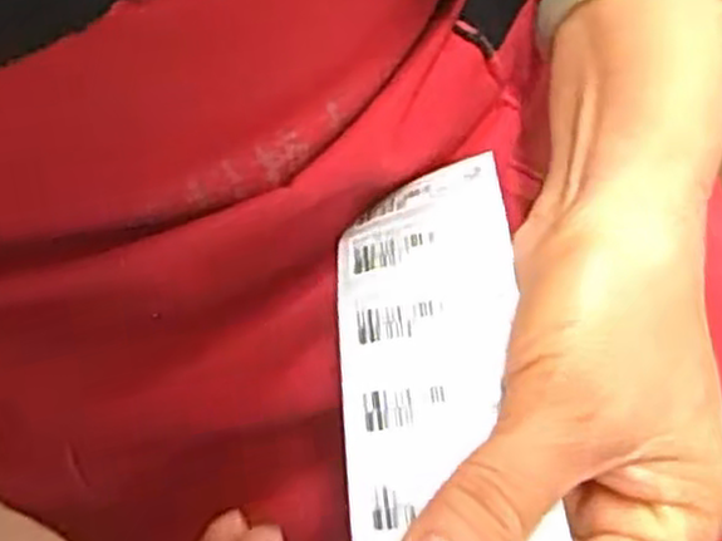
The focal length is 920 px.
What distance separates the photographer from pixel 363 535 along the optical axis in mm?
222

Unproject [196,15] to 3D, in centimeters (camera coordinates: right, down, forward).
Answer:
(-4.0, -6.2, 22.2)

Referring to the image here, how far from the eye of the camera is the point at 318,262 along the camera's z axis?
0.29 m

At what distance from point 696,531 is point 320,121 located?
147 millimetres

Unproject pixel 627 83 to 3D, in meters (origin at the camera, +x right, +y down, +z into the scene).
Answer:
(0.075, -0.053, 0.254)

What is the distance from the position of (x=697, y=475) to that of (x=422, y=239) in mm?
100

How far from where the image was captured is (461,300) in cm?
25.7

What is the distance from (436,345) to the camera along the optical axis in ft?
0.82

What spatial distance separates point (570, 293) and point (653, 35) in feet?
0.27

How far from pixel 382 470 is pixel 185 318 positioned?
0.07 m

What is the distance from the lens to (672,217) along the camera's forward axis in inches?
9.22

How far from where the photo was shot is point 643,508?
0.732ft

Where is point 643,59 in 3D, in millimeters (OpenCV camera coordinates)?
(79, -59, 253)

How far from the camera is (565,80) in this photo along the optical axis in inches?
10.77

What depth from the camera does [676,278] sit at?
0.23m

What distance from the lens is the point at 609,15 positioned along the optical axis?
26.0 centimetres
